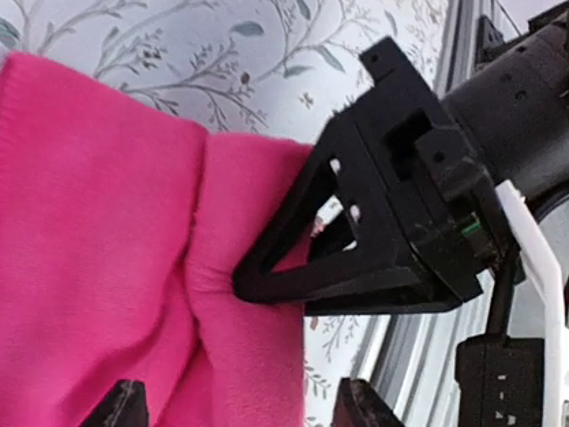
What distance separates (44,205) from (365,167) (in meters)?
0.113

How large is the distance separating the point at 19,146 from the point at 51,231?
1.32 inches

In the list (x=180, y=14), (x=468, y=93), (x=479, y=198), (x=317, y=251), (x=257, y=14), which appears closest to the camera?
(x=479, y=198)

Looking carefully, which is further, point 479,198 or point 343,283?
point 343,283

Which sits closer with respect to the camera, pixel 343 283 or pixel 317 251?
pixel 343 283

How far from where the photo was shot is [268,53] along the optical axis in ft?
0.863

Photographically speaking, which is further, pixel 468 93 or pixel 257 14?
pixel 257 14

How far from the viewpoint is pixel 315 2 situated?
0.306 metres

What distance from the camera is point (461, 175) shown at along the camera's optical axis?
112 mm

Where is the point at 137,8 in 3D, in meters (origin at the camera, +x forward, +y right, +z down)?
(0.212, -0.074, -0.104)

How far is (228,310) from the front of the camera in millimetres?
173

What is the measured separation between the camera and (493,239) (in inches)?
5.14

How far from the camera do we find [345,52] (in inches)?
12.33

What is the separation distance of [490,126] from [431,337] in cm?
20.7

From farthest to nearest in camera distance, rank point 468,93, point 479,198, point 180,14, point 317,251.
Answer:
point 180,14
point 317,251
point 468,93
point 479,198

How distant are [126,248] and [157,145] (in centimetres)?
4.6

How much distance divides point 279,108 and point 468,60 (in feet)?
0.997

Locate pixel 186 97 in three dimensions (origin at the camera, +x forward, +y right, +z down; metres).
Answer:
(0.220, -0.048, -0.057)

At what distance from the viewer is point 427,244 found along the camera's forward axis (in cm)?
12.4

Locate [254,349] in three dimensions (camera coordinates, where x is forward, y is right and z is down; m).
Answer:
(0.167, -0.010, 0.051)

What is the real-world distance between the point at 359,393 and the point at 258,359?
0.082 metres

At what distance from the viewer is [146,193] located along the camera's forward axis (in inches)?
7.00

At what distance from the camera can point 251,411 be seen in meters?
0.158
